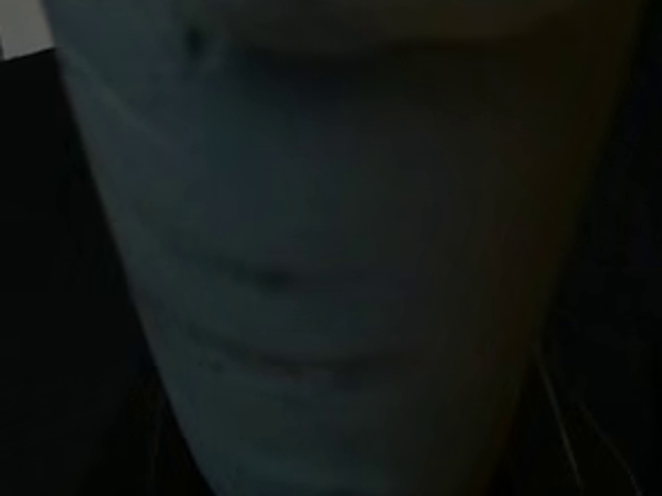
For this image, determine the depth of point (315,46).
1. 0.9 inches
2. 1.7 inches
2
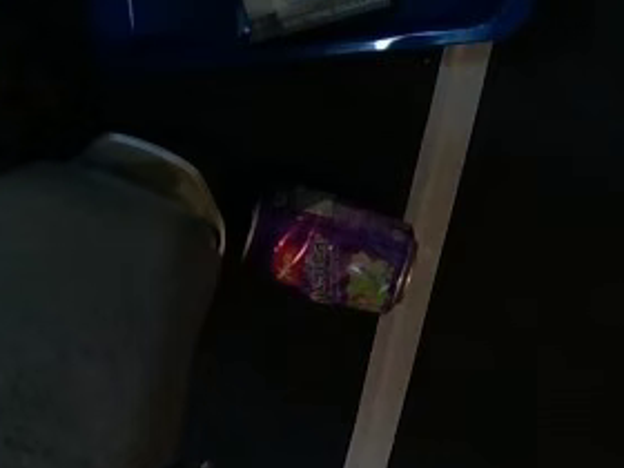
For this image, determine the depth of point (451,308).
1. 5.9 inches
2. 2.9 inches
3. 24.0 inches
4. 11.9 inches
3
